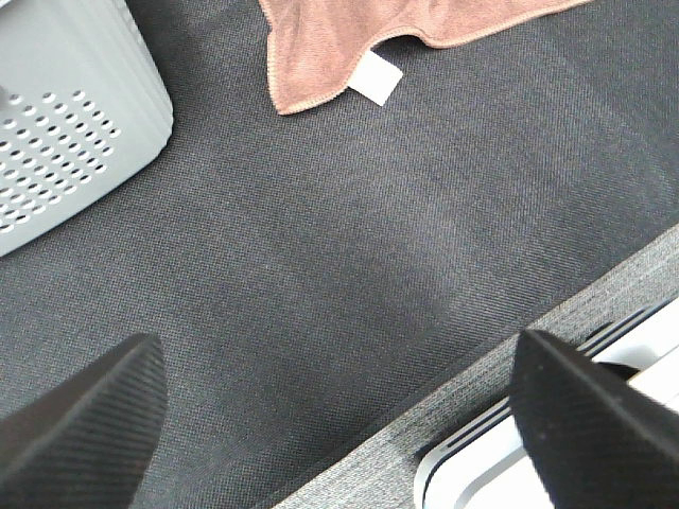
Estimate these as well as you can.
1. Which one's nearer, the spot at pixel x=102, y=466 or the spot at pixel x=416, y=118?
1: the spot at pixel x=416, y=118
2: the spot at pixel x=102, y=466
2
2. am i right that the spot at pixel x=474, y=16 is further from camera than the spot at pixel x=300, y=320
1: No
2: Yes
2
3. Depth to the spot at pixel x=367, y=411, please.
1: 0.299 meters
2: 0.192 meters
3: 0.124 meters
1
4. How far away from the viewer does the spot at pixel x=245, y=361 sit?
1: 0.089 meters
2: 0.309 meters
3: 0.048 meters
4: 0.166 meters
2
